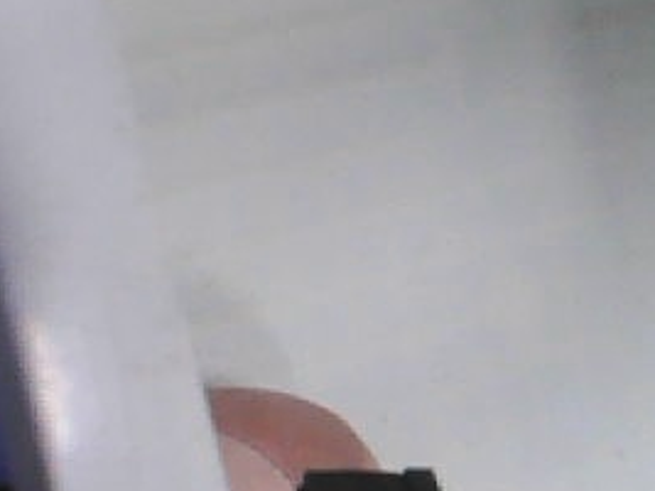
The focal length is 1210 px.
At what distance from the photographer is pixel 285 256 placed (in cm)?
35.2

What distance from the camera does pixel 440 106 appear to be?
381 millimetres

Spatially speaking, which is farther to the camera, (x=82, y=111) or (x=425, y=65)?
(x=425, y=65)

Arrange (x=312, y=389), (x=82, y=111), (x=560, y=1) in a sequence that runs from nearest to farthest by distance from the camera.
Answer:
(x=82, y=111) → (x=312, y=389) → (x=560, y=1)

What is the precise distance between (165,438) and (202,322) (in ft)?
0.788

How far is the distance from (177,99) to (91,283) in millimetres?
249

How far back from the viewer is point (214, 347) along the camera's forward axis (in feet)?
1.113

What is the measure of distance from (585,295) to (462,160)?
0.061 meters

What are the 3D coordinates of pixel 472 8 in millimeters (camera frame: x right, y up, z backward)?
(45, 74, -389)

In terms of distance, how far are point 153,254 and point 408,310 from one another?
10.65 inches

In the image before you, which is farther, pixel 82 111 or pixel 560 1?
pixel 560 1

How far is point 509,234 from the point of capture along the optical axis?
0.389 metres

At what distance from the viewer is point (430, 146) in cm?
37.8

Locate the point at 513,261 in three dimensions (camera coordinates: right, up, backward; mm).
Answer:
(57, -5, -389)

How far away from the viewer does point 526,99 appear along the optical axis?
39.7 cm

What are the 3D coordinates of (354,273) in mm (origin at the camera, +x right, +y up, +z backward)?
(8, -8, -362)

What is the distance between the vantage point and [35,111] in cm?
9.9

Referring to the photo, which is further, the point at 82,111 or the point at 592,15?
the point at 592,15

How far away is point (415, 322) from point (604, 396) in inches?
2.85

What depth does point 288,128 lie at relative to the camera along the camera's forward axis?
0.356m

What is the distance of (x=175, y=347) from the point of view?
101 millimetres

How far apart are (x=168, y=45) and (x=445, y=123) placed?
92mm

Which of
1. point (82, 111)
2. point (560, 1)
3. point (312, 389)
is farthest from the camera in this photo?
point (560, 1)
